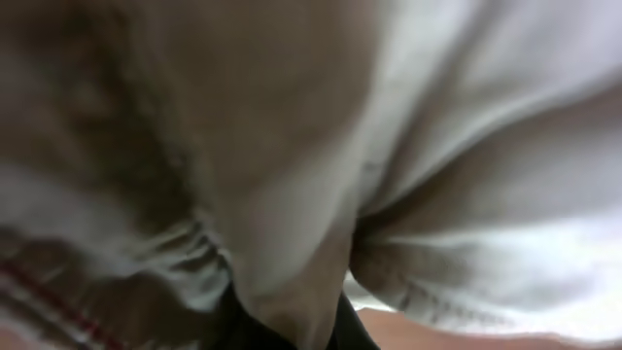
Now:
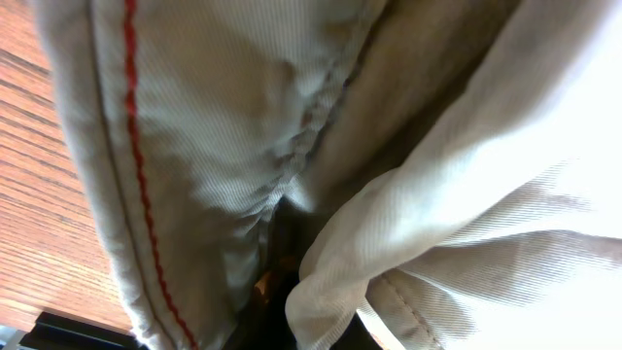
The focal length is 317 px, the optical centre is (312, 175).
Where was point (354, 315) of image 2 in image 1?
on the gripper
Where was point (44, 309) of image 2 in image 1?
out of view
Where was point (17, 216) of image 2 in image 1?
out of view
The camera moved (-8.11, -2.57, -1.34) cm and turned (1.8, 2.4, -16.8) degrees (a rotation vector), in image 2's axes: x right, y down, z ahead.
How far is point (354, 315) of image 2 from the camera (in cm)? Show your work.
Same point in image 1: it moves with the camera, so can't triangulate
Depth ≈ 6.7 cm
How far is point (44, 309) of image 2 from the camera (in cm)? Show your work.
Same point in image 1: out of view, so can't triangulate
Depth ≈ 19.2 cm
